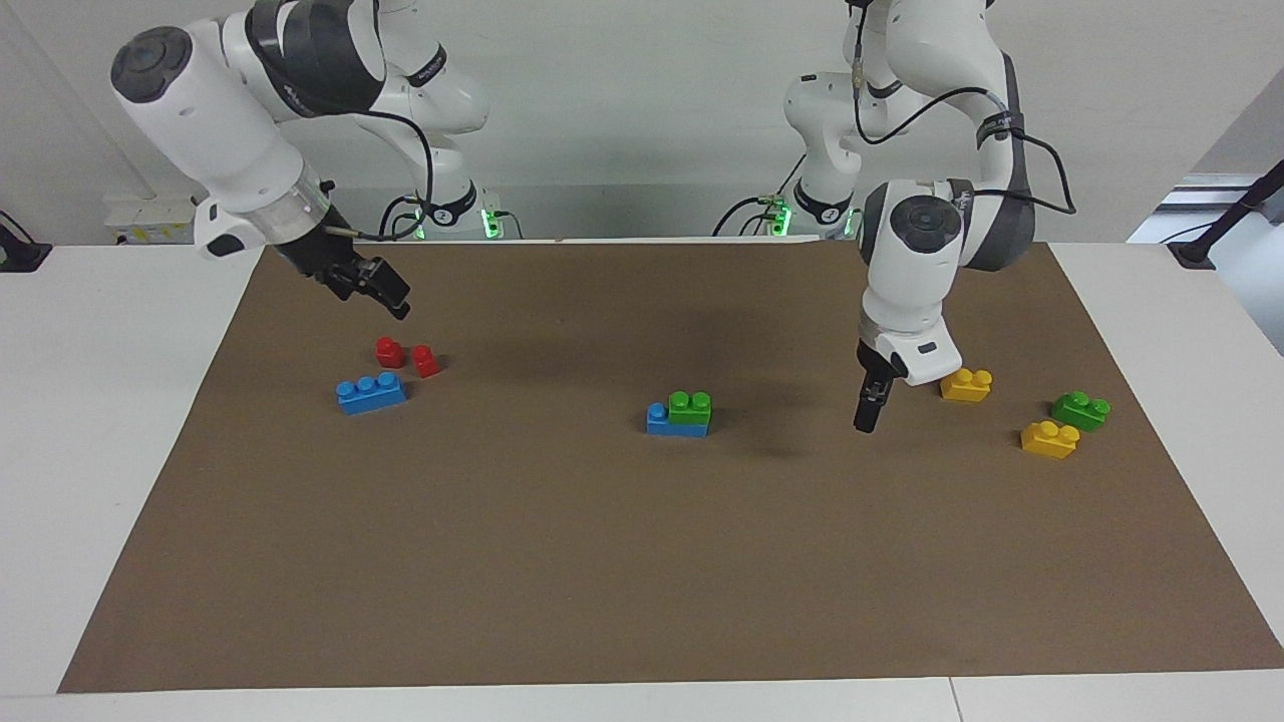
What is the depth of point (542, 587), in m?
0.852
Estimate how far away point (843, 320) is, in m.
1.134
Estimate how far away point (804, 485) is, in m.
0.944
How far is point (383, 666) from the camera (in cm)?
78.7
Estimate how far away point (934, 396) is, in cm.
104.1
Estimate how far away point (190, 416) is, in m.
0.993
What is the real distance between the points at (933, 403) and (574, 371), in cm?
60.6
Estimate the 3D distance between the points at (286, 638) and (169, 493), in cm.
31.0
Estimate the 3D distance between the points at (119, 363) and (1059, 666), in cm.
150.5
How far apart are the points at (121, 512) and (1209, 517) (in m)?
1.616
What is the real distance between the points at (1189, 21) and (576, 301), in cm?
173.0
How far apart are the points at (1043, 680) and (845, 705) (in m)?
0.264
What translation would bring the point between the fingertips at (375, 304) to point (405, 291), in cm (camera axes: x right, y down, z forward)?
6.2, -0.9, -6.3
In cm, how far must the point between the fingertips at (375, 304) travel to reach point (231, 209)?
22.5
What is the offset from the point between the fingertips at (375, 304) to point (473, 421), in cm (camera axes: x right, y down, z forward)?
6.1, 16.9, 22.6
